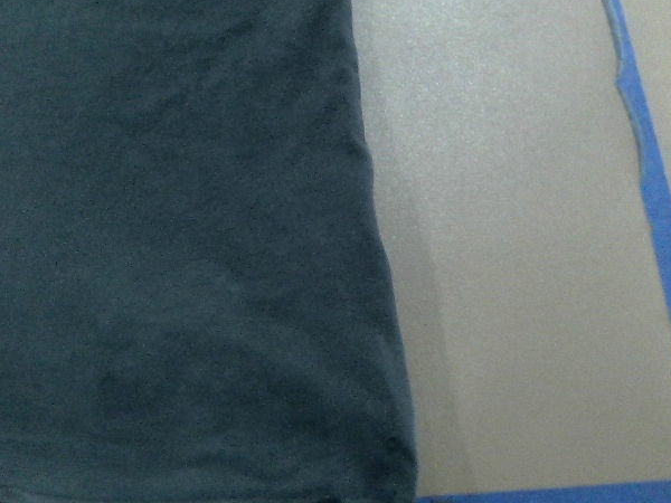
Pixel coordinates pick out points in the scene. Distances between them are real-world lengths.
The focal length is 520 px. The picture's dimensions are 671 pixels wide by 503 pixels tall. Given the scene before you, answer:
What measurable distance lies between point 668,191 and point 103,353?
0.660 feet

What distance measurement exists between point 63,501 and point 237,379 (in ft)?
0.220

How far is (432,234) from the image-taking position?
18.2 centimetres

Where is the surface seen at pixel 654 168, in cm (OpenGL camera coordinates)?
(11.2, 2.9, -18.0)

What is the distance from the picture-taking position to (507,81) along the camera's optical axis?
7.67 inches

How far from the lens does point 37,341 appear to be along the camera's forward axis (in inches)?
7.08

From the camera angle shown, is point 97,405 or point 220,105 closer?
point 97,405

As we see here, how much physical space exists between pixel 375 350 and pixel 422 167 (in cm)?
7.0

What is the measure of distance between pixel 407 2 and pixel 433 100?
46 millimetres

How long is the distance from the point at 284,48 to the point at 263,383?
12.8 cm

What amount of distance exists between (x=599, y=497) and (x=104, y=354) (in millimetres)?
163

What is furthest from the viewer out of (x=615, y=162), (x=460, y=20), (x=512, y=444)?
(x=460, y=20)

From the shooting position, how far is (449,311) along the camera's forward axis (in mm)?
174

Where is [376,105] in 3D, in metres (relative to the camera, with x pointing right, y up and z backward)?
(0.016, 0.056, -0.197)

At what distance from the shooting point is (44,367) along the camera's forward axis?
6.95 inches

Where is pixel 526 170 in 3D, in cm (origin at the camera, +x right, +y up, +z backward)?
(6.8, 2.9, -18.5)

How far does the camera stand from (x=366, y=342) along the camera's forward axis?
0.165 metres

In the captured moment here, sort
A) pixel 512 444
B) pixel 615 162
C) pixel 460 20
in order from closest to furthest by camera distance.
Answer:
pixel 512 444
pixel 615 162
pixel 460 20

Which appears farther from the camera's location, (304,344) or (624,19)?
(624,19)

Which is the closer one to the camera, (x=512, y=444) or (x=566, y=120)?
(x=512, y=444)

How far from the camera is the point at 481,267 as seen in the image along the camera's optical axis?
177 millimetres

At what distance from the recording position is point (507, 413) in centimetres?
16.3

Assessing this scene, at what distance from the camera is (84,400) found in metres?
0.171
